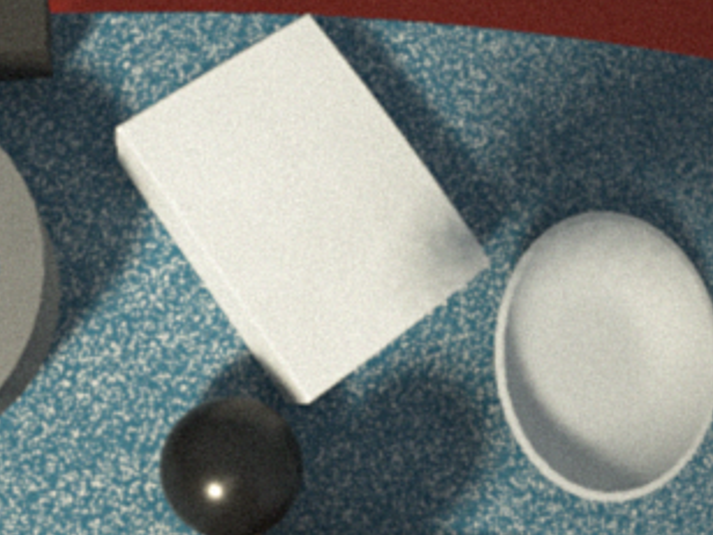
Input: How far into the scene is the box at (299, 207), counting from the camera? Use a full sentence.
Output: The distance between the camera and the box at (299, 207) comes out to 22.9 cm.
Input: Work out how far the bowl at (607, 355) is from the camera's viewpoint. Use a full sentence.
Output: In camera coordinates, the bowl at (607, 355) has a depth of 28.3 cm.
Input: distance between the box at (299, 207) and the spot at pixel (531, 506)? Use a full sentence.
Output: The box at (299, 207) and the spot at pixel (531, 506) sit about 13.6 cm from each other.
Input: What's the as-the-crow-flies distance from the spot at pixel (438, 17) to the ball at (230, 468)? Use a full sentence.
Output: The vector from the spot at pixel (438, 17) to the ball at (230, 468) has a length of 130.5 cm.
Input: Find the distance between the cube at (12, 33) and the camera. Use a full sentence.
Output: The camera is separated from the cube at (12, 33) by 22.2 cm.
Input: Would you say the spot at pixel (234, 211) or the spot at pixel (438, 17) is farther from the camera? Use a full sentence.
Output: Comparing the spot at pixel (234, 211) with the spot at pixel (438, 17), the object at greater depth is the spot at pixel (438, 17).
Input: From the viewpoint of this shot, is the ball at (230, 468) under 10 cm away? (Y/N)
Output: N.
